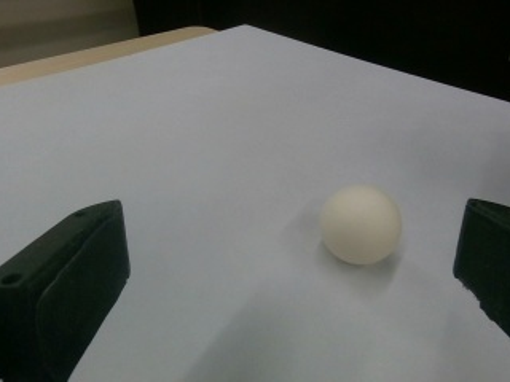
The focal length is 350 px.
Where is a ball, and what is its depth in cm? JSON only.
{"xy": [359, 223], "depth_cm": 16.0}
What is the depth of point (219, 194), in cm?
21.7
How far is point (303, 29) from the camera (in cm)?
92.0
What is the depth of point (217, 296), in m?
0.162
